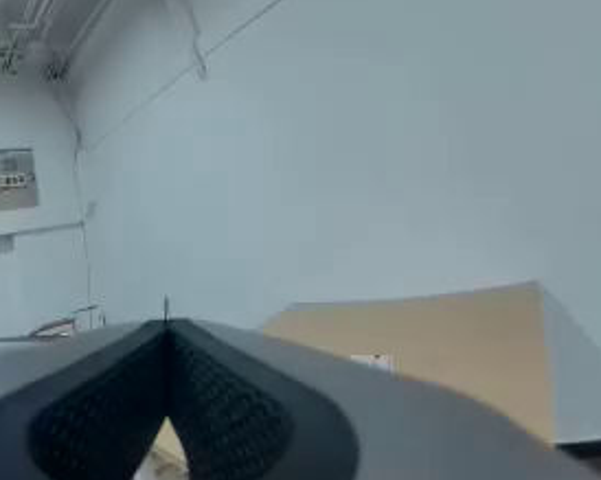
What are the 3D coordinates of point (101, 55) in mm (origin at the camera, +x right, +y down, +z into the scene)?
(-1462, -1428, 1972)

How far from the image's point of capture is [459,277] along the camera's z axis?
124.9cm

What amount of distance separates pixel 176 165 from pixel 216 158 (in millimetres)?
334

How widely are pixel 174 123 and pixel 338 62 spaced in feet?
3.402

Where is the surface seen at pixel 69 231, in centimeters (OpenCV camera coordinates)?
(-194.3, 0.1, 238.8)

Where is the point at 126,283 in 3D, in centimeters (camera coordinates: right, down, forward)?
(-133.7, 40.1, 241.1)

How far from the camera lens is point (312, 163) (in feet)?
4.702

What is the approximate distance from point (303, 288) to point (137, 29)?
193.6cm

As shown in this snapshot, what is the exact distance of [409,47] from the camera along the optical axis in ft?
3.682

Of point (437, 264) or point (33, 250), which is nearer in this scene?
point (437, 264)

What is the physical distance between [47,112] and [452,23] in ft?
9.933

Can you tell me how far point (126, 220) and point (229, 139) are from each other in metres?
1.195

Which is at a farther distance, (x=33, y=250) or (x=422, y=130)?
(x=33, y=250)

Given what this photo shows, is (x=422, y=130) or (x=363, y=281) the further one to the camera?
(x=363, y=281)

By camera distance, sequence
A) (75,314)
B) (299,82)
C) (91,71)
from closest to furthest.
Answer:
(299,82)
(91,71)
(75,314)

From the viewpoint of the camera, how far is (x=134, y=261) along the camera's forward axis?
2289 mm

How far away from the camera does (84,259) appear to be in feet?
8.220

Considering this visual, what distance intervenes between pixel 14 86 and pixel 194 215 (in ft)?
7.038

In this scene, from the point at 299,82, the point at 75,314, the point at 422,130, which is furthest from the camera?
the point at 75,314

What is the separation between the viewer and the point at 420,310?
1244 millimetres

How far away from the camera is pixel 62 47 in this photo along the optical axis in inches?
79.24

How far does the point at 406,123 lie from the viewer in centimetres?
120.9

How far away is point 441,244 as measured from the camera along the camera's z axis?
1257 mm
